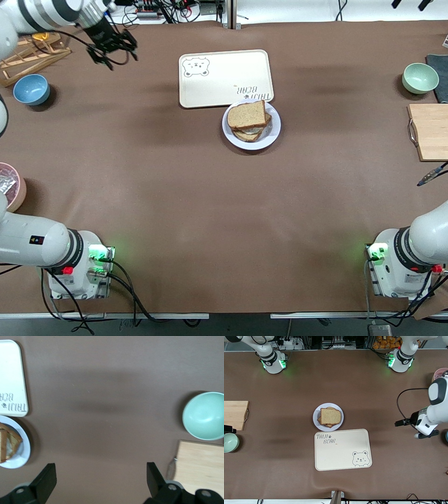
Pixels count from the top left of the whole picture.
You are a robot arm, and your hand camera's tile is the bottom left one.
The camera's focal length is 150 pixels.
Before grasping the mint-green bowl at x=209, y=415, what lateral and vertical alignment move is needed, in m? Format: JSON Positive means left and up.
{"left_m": -0.297, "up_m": 0.008}
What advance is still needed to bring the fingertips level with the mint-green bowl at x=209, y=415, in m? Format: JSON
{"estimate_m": 0.279}
